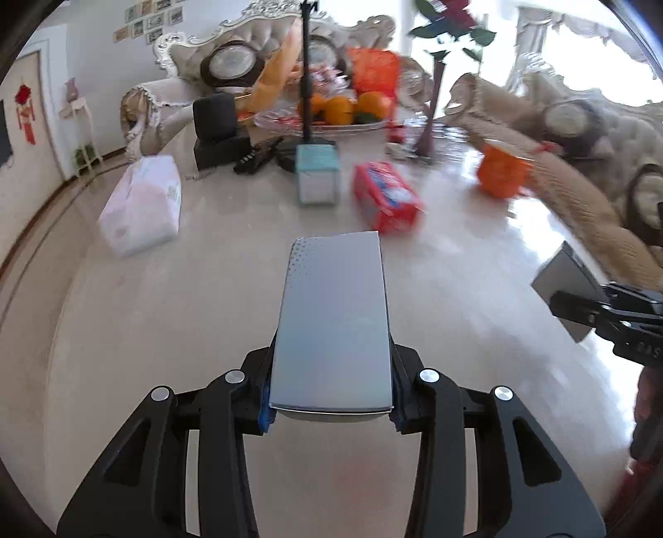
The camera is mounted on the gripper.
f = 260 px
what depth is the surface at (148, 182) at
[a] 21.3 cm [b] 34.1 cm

[a]

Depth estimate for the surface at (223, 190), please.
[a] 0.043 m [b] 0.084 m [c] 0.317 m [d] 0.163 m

[c]

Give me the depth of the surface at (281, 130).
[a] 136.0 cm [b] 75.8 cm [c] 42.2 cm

[c]

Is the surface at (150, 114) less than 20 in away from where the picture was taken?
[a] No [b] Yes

[a]

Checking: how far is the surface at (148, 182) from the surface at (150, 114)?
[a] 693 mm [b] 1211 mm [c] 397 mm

[b]

